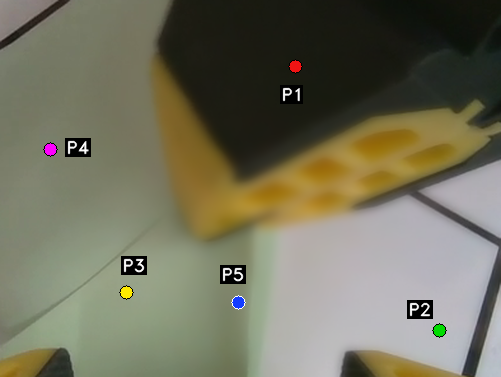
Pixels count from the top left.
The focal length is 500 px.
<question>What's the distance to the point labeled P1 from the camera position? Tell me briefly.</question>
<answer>It's 7.6 cm away.</answer>
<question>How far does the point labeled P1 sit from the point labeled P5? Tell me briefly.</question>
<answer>My estimate is 9.6 cm.</answer>
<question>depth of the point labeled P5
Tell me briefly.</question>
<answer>It's 15.5 cm away.</answer>
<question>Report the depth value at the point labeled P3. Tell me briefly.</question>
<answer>It's 14.8 cm away.</answer>
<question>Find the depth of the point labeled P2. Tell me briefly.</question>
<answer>It's about 16.7 cm away.</answer>
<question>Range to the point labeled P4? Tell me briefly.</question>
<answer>Roughly 16.8 cm from the viewpoint.</answer>
